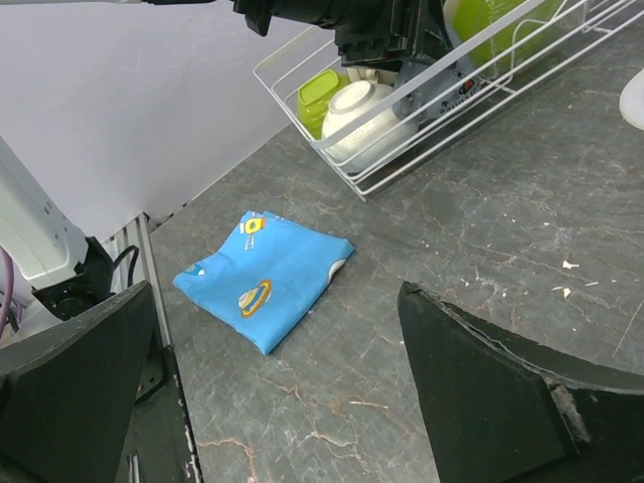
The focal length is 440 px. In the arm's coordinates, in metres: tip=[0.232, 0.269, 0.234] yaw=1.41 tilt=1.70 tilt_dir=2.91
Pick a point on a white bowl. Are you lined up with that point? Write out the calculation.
White bowl: pixel (357, 98)
Going straight down, the gripper lands: below the picture
Offset right in the picture ≈ 0.032 m
Offset up in the picture ≈ 0.362 m
Picture right, in the arm's axes = (cos(yaw), sin(yaw)) = (cos(1.41), sin(1.41)) = (0.160, 0.987)
Picture up, in the arm's axes = (-sin(yaw), cos(yaw)) = (-0.987, 0.160)
Move = offset right * picture right + offset up * picture up = 0.032 * (0.160, 0.987) + 0.362 * (-0.987, 0.160) = (-0.352, 0.090) m
New position = tip + move = (0.232, 0.269) + (-0.352, 0.090) = (-0.120, 0.359) m
Length of the move = sqrt((-0.352)^2 + 0.090^2) = 0.363 m
Lined up (within 0.02 m)? 0.363 >= 0.02, so no
